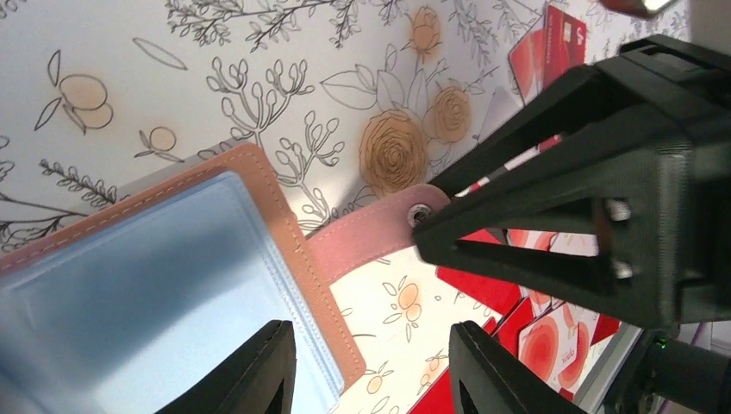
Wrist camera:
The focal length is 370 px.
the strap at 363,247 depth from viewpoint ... 145 mm
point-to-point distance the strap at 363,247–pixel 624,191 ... 87 mm
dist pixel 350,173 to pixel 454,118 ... 66 mm
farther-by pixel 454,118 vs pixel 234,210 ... 68 mm
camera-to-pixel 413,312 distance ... 179 mm
